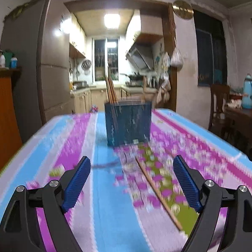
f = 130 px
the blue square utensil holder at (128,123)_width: 0.141 meters
